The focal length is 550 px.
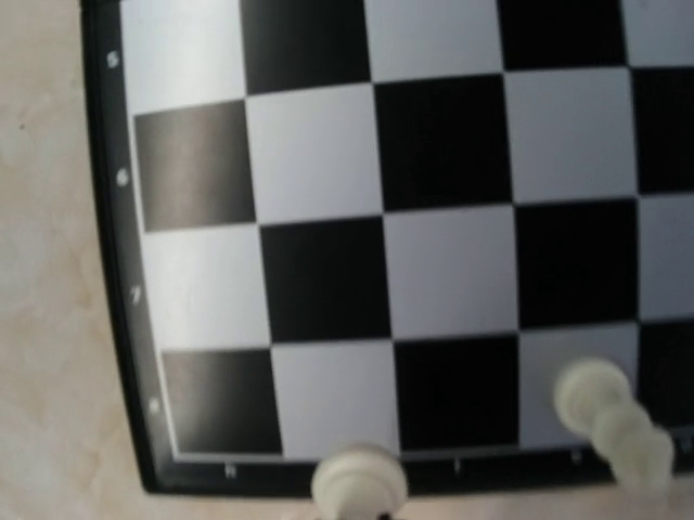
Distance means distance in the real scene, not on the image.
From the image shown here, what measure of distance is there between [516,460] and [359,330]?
0.182 ft

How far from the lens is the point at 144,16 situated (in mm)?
134

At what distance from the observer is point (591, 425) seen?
115 millimetres

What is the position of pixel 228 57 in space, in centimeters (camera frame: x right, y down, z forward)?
(-2.8, -5.1, 13.3)

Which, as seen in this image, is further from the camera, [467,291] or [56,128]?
[56,128]

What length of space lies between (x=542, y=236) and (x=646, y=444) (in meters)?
0.06

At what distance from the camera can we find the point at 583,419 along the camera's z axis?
120mm

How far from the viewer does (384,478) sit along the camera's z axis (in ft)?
0.35

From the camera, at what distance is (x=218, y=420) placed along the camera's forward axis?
0.15m

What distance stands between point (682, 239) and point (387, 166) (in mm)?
77

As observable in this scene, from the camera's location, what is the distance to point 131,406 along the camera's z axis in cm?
15.0

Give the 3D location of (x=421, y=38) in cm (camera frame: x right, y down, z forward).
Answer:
(1.9, -5.3, 12.7)

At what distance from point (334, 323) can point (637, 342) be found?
78 mm

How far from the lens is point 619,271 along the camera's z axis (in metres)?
0.13

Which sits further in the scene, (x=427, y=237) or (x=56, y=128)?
(x=56, y=128)

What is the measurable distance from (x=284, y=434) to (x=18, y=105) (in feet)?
0.43

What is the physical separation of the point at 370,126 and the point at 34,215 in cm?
11.1

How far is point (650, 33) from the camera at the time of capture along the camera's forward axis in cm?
12.0

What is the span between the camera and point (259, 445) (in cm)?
14.7

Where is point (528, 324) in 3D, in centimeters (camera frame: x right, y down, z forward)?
(4.7, 1.6, 13.4)

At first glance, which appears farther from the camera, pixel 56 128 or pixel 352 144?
pixel 56 128
